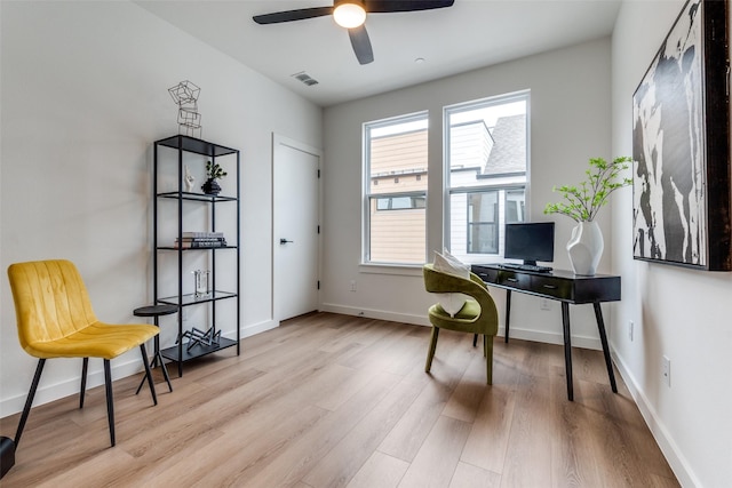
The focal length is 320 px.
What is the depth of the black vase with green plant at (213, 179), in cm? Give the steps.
Opposite edges: (217, 163), (211, 195)
Actual size ≈ 28.5 cm
Size in pixels = √((217 - 211)² + (195 - 163)²) = 33 px
Distance from the camera = focal length · actual size / size in pixels = 320 · 28.5 / 33 = 276.4 cm
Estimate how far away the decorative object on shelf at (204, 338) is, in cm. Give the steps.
Opposite edges: (182, 338), (221, 330)
Actual size ≈ 34.1 cm
Size in pixels = √((221 - 182)² + (338 - 330)²) = 40 px
Distance from the camera = focal length · actual size / size in pixels = 320 · 34.1 / 40 = 272.8 cm
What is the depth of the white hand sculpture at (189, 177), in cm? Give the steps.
Opposite edges: (188, 166), (188, 192)
Actual size ≈ 21.4 cm
Size in pixels = 192 - 166 = 26 px
Distance from the camera = focal length · actual size / size in pixels = 320 · 21.4 / 26 = 263.4 cm
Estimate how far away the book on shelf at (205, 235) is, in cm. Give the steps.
Opposite edges: (182, 234), (224, 234)
Actual size ≈ 34.0 cm
Size in pixels = 224 - 182 = 42 px
Distance from the camera = focal length · actual size / size in pixels = 320 · 34.0 / 42 = 259.0 cm
